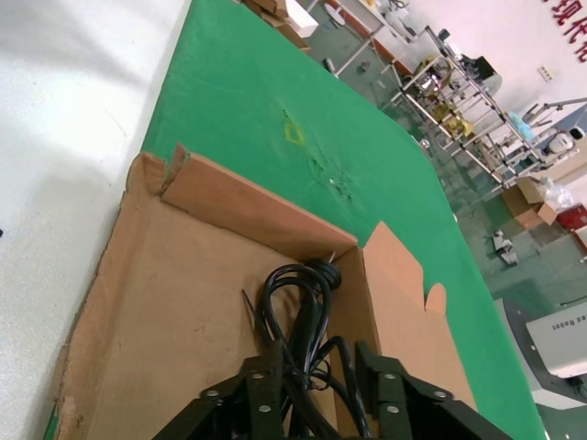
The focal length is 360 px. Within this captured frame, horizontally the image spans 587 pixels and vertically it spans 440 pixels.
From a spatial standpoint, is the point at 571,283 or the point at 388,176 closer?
the point at 388,176

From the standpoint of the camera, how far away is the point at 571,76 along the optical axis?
4.65 metres

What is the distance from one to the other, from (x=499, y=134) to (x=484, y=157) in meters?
0.35

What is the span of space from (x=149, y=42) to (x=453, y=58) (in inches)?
159.93

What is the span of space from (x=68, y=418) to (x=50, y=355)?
6.4cm

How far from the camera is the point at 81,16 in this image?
35.2 centimetres

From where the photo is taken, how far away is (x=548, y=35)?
173.19 inches

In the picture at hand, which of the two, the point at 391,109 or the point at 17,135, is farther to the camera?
the point at 391,109

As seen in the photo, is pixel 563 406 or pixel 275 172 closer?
pixel 275 172

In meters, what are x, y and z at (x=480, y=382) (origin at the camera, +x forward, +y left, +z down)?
(0.446, -0.231, 0.201)

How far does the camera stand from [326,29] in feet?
13.22

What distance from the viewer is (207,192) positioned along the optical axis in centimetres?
27.6

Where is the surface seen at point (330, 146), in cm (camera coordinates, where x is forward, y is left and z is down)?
(54.0, -5.3, -11.4)

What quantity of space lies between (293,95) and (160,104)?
0.25m

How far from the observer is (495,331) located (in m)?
0.55

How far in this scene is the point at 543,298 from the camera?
3.53 m

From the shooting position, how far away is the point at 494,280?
9.888ft
